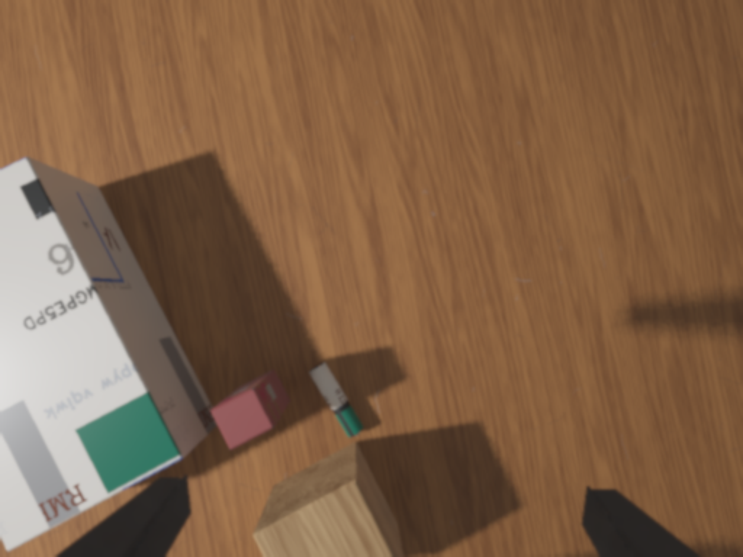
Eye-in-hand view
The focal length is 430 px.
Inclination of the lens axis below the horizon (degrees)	87
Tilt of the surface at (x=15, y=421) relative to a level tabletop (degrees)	0
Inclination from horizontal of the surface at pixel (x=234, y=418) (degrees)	0
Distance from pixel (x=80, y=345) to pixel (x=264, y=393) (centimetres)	8.5
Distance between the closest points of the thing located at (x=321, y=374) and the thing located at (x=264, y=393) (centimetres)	1.8
